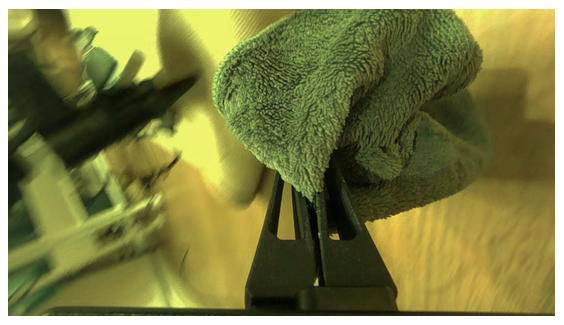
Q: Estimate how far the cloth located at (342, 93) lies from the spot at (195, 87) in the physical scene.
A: approximately 33.9 centimetres
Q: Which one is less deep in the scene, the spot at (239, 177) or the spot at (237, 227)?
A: the spot at (239, 177)
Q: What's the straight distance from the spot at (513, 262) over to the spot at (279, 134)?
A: approximately 29.5 centimetres
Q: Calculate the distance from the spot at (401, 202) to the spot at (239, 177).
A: approximately 35.8 centimetres
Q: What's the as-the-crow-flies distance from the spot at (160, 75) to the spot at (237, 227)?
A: approximately 47.7 centimetres
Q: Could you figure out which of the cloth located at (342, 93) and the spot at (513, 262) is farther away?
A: the spot at (513, 262)
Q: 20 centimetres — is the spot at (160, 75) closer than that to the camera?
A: no
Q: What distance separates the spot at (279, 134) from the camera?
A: approximately 10.5 centimetres
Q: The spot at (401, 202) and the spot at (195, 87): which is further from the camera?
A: the spot at (195, 87)
